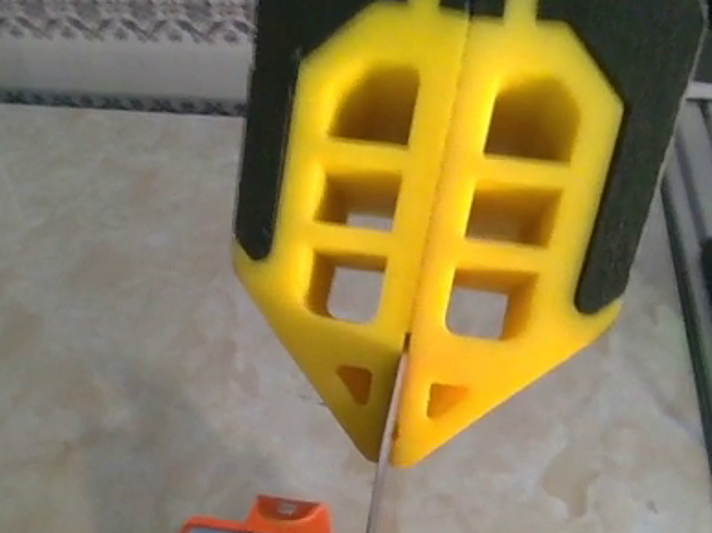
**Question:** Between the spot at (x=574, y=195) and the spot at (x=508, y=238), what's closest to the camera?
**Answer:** The spot at (x=574, y=195)

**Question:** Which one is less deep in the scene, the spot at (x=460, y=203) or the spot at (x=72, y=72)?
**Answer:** The spot at (x=460, y=203)

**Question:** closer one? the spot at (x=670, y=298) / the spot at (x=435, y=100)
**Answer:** The spot at (x=435, y=100)

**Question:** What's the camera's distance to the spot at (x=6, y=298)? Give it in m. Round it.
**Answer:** 0.51 m

